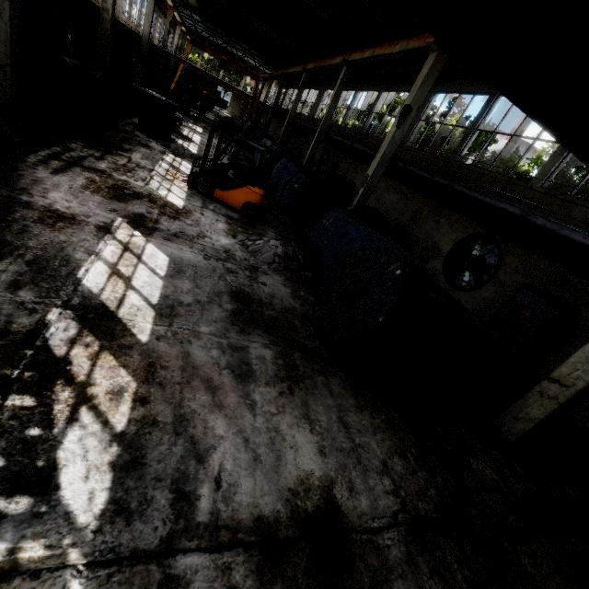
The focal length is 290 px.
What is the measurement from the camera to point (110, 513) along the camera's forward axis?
253 cm

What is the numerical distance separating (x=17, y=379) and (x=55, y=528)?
62.4 inches

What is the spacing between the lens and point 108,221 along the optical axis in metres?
6.41

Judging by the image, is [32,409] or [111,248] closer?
[32,409]

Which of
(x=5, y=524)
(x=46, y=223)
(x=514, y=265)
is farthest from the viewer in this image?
(x=514, y=265)

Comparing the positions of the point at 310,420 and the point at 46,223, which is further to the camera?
the point at 46,223

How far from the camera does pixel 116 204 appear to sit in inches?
283

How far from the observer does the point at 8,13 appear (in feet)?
25.5

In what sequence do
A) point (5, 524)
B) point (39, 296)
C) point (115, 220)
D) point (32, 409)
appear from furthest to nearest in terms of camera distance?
point (115, 220)
point (39, 296)
point (32, 409)
point (5, 524)

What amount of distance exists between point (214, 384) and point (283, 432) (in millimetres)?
1142

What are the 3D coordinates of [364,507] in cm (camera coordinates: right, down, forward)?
(85, 257, 355)

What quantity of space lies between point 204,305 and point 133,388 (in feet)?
7.03

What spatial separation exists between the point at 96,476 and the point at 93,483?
0.06 metres

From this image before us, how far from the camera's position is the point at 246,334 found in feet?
17.2

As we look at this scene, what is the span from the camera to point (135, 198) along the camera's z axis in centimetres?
798

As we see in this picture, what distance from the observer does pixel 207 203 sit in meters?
10.1

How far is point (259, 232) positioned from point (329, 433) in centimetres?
722

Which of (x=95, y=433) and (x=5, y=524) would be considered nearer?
(x=5, y=524)

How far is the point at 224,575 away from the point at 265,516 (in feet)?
1.97

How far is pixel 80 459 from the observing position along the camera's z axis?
2746 millimetres

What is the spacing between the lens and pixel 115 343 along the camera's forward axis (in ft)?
12.9

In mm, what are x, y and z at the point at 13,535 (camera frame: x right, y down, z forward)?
(-2098, 1796, 2197)

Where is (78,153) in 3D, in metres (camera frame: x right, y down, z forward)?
(-6.50, -4.26, 8.88)
